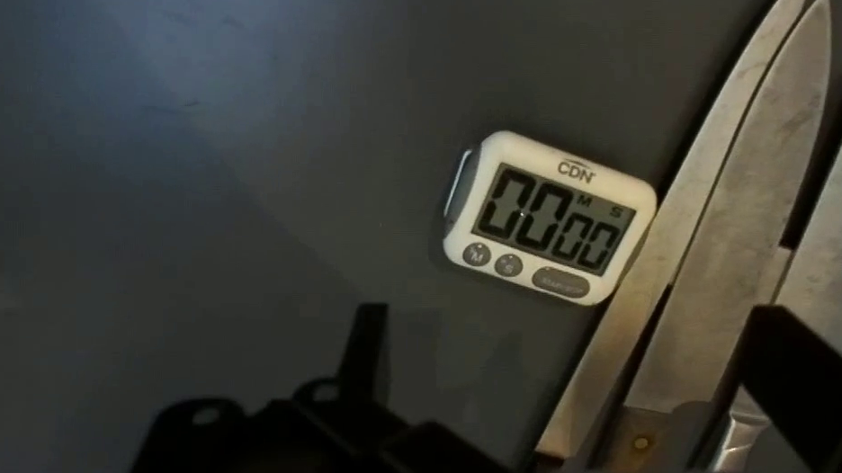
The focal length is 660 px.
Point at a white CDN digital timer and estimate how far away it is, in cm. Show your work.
Position in the image: (548, 219)
Edges: (450, 186), (634, 254)
Size in the image = sqrt((634 - 450)**2 + (254 - 186)**2) = 196 px
Physical size ~ 8.5 cm
Distance from the camera = focal length * physical size / size in the image = 660 * 8.5 / 196 = 28.6 cm
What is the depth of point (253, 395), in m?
0.343
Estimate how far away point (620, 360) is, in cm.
32.8
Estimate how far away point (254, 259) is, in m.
0.311
